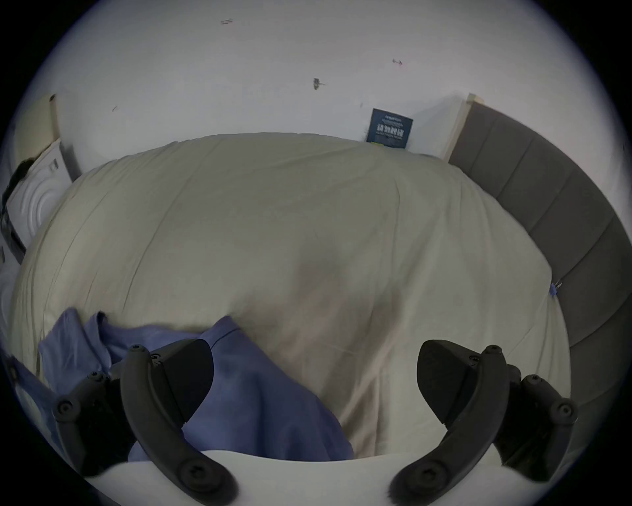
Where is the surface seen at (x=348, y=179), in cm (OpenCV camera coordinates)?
(6.1, -14.1, 33.7)

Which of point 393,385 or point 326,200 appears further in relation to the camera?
point 326,200

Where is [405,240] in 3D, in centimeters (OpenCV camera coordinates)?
(12.2, -1.8, 23.9)

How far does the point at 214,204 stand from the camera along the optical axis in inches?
10.22

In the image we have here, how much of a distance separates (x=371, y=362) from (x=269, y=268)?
5.40 inches

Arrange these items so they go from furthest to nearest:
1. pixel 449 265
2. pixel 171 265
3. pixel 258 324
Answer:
pixel 449 265 > pixel 171 265 > pixel 258 324

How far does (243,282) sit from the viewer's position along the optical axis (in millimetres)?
181

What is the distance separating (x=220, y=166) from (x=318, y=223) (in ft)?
0.922

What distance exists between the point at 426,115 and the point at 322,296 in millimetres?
820

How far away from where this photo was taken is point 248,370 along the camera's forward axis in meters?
0.119

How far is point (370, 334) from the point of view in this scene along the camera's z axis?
15.7 centimetres

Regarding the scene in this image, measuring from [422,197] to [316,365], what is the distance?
0.345m

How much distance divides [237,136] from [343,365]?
0.675 meters

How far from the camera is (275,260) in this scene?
0.202m

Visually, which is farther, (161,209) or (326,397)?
(161,209)

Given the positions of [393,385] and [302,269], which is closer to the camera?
[393,385]

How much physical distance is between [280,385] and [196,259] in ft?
0.538

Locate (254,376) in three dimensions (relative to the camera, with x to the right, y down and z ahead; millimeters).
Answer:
(-47, 93, 118)

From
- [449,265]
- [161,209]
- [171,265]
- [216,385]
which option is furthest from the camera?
[161,209]

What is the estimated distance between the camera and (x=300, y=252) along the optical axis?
0.212 m

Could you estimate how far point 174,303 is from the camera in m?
0.155

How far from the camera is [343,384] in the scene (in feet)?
0.420

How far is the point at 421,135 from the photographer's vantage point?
0.604m
